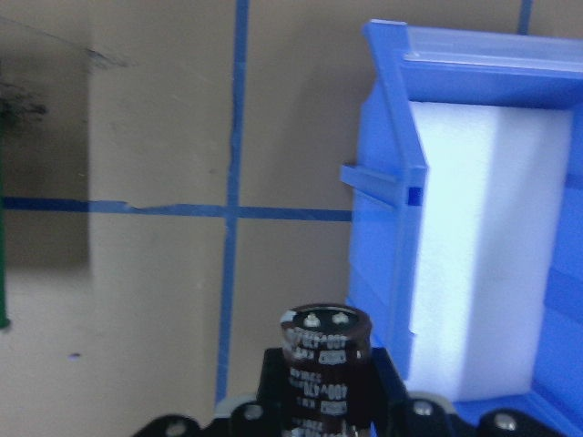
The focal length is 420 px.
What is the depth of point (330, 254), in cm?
36.8
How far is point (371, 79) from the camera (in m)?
0.34
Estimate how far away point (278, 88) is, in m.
0.34
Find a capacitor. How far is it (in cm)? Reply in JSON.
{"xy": [326, 336], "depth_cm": 13.5}
